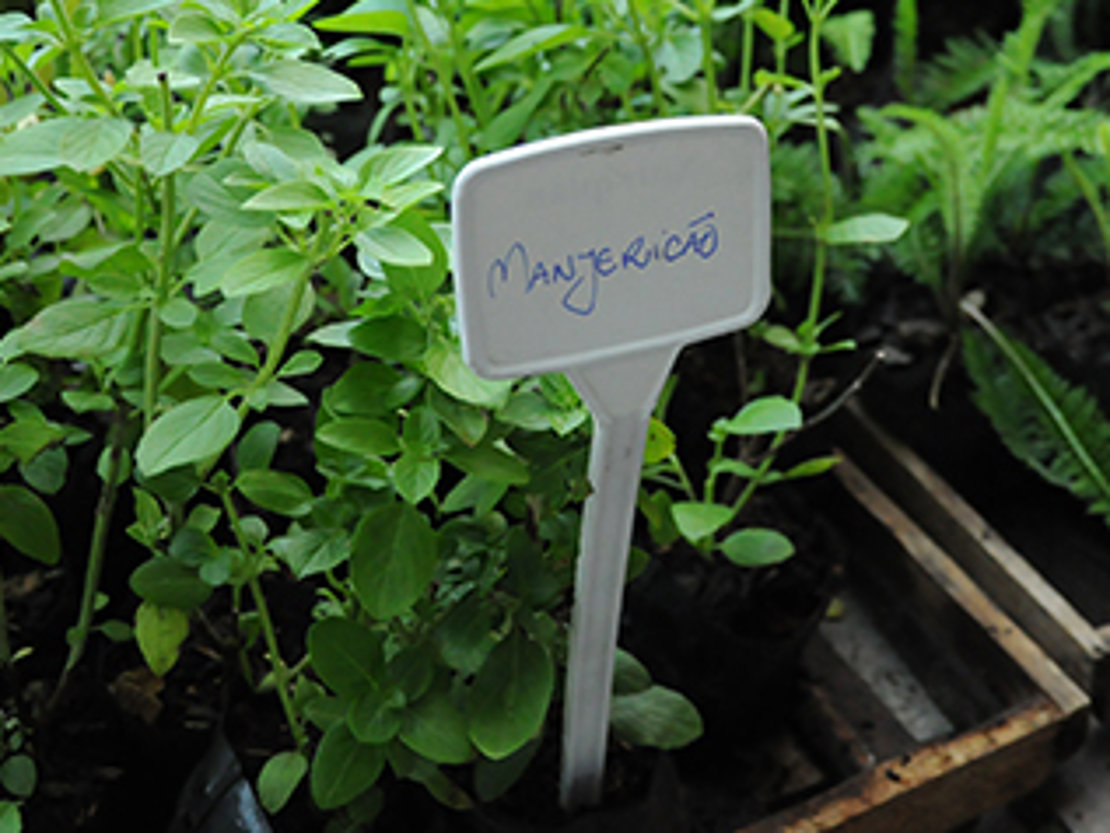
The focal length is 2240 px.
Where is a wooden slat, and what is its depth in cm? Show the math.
Location: (975, 547)
Edges: (842, 411), (1097, 666)
Size in pixels = √((1097 − 842)² + (666 − 411)²) = 361 px
Actual size ≈ 15.7 cm
Distance = focal length × actual size ÷ size in pixels = 2240 × 15.7 ÷ 361 = 97.4 cm
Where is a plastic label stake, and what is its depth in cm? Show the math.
Location: (614, 320)
Edges: (565, 803), (628, 131)
Size in pixels = √((628 − 565)² + (803 − 131)²) = 675 px
Actual size ≈ 20.3 cm
Distance = focal length × actual size ÷ size in pixels = 2240 × 20.3 ÷ 675 = 67.4 cm
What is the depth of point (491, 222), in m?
0.652
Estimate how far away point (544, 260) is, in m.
0.662
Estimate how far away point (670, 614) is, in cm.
86.5
